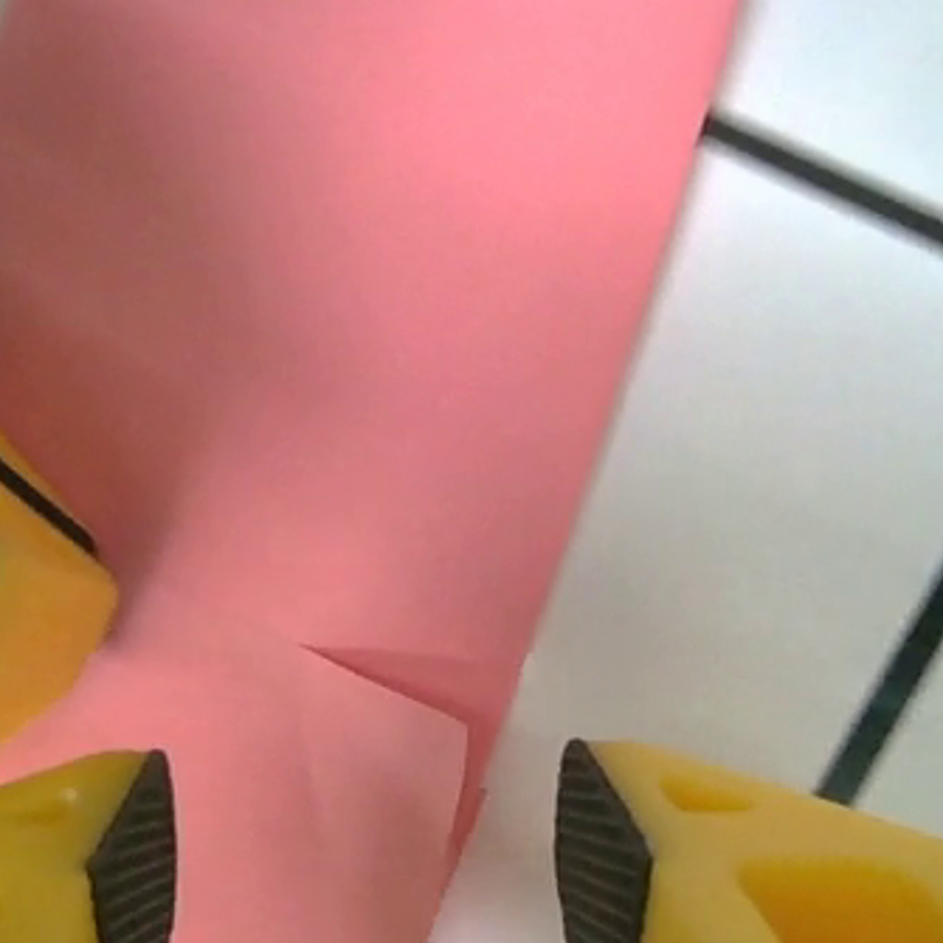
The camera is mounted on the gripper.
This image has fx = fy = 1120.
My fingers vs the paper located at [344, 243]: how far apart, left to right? Probably 0.2 cm left.
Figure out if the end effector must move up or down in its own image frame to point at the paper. Go up.
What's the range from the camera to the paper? The paper sits about 14.0 cm away.
